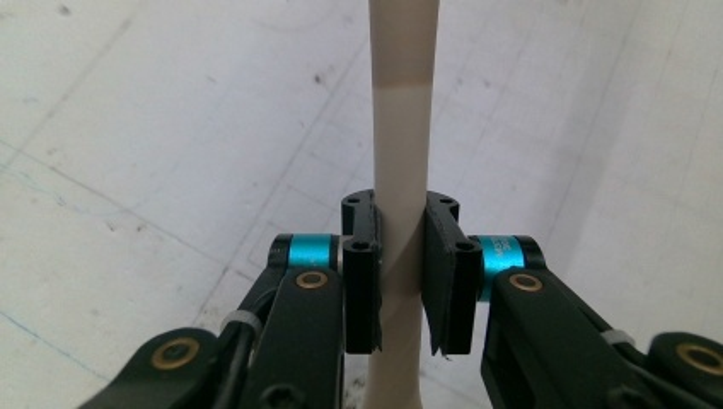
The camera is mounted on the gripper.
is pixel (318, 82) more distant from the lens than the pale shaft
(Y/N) Y
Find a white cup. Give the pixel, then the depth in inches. I can't tell, because I don't see any white cup.
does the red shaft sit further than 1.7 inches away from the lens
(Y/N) I don't see a red shaft.
